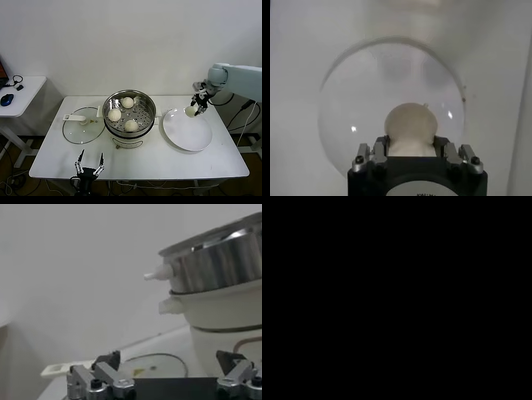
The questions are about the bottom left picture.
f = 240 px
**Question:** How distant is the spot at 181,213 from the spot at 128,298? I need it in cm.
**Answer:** approx. 29.3 cm

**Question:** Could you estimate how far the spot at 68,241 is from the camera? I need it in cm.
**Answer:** approx. 72.1 cm

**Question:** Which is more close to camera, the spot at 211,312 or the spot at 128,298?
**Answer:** the spot at 211,312

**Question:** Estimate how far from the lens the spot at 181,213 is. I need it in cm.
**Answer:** approx. 68.6 cm

